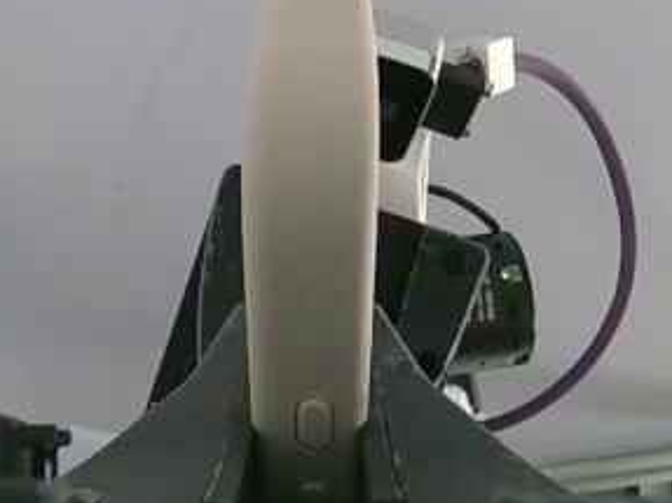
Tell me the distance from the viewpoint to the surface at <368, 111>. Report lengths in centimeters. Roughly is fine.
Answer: approx. 9 centimeters
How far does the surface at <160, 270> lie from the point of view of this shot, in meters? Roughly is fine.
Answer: approx. 0.89 meters
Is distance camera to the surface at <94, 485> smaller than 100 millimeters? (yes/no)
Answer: yes
